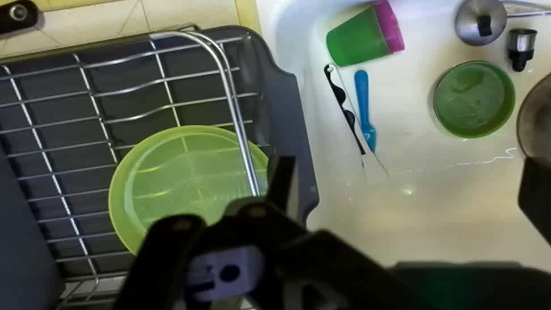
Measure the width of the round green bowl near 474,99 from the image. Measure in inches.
5.0 in, roughly.
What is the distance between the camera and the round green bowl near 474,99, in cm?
It's 67.2 cm away.
